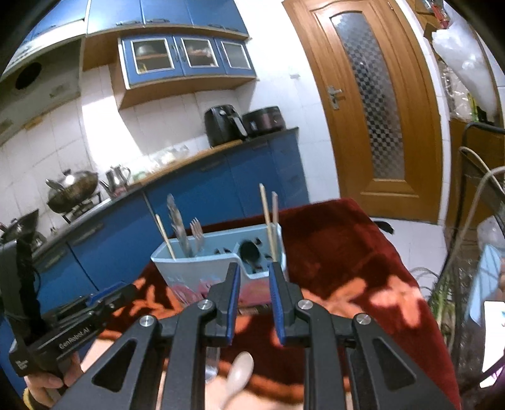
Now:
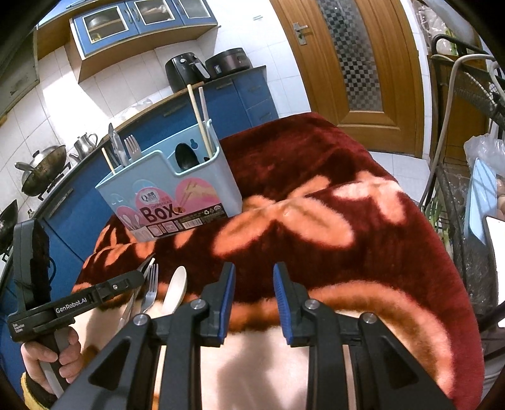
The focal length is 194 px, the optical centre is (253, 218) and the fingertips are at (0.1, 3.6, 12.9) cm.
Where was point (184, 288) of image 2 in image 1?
[250, 372]
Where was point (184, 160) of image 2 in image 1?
[248, 256]
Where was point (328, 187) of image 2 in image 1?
[365, 291]
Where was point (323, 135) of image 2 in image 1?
[363, 235]
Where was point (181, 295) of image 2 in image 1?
[247, 377]
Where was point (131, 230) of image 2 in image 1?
[183, 303]
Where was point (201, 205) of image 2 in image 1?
[262, 300]
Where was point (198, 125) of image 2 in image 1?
[267, 228]
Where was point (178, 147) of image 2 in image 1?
[244, 243]
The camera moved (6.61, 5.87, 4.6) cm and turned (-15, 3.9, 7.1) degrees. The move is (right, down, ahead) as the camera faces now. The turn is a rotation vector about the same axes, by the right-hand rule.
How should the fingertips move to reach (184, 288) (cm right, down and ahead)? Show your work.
Match in image 1: (250, 372)
Lens distortion: too large to triangulate
Estimated depth ~ 16.3 cm
Right of the camera ~ -6.4 cm
Down from the camera ~ 6.4 cm
Offset = (right, down, depth) - fingertips = (-6.4, 6.4, 16.3) - (0.1, 3.6, 12.9) = (-6.5, 2.8, 3.4) cm
Between the fingers? no
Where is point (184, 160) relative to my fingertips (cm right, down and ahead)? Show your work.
Match in image 1: (248, 256)
Lens distortion: too large to triangulate
Estimated depth ~ 23.3 cm
Right of the camera ~ -9.0 cm
Down from the camera ~ -7.7 cm
Offset = (right, down, depth) - fingertips = (-9.0, -7.7, 23.3) - (0.1, 3.6, 12.9) = (-9.1, -11.3, 10.4) cm
Between the fingers? no
